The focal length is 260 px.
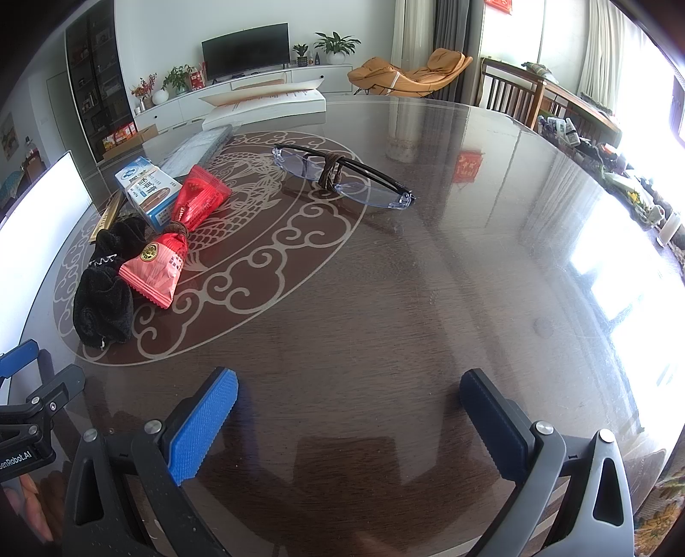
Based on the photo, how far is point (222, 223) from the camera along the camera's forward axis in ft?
0.599

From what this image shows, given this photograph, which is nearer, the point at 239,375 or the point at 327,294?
the point at 239,375

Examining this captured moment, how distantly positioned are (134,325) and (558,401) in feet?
0.851

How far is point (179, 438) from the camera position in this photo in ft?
0.193

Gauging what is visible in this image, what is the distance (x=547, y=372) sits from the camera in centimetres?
11.2

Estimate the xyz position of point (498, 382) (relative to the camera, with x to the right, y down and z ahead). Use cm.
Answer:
(7.7, 4.5, 11.2)

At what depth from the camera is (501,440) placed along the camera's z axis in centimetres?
6.7

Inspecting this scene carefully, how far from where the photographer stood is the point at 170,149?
315 millimetres

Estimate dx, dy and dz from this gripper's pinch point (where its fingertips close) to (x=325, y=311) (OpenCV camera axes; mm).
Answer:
(-12, -27, 8)

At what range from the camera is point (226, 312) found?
13.6 cm

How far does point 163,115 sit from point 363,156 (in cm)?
313.2

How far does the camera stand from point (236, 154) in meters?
0.262

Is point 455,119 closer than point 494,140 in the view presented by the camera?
No

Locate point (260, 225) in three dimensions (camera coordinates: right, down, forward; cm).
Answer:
(-6.2, -4.9, 17.9)

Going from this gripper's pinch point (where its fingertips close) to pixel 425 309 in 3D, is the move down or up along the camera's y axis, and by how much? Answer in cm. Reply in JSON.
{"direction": "up", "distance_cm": 2.8}

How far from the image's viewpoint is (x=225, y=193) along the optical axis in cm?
18.7

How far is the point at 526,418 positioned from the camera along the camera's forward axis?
0.066m

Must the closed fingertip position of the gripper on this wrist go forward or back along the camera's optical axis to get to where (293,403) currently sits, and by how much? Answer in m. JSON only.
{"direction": "back", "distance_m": 0.020}

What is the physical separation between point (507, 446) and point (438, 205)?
0.180 m

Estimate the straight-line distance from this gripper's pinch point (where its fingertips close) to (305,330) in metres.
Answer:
0.028

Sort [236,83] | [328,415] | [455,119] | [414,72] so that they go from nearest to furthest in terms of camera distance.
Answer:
[328,415]
[455,119]
[414,72]
[236,83]

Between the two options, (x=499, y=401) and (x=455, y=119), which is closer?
(x=499, y=401)

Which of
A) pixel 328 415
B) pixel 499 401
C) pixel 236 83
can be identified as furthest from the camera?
pixel 236 83

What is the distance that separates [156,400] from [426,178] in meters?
0.268

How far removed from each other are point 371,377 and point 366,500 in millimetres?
57

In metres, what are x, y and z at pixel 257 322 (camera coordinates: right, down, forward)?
(-0.047, 0.015, 0.133)

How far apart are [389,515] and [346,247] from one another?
0.490ft
